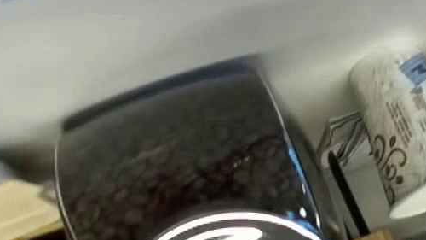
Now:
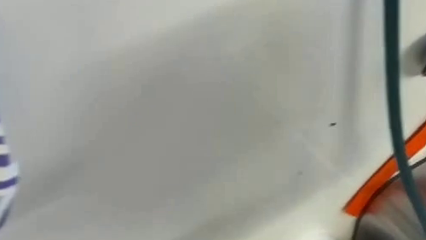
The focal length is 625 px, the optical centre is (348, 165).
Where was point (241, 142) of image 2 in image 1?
out of view
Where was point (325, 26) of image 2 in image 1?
out of view
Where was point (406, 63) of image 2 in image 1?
out of view
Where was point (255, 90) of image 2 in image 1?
out of view
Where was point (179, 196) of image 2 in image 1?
out of view
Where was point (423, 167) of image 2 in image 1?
out of view
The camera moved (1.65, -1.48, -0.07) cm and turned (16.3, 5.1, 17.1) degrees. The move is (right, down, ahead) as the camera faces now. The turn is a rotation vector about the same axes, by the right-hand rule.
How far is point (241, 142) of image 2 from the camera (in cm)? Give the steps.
In image 1: out of view, so can't triangulate
Estimated depth ~ 34.1 cm
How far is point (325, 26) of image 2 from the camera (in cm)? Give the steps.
In image 1: out of view, so can't triangulate
Estimated depth ~ 32.2 cm
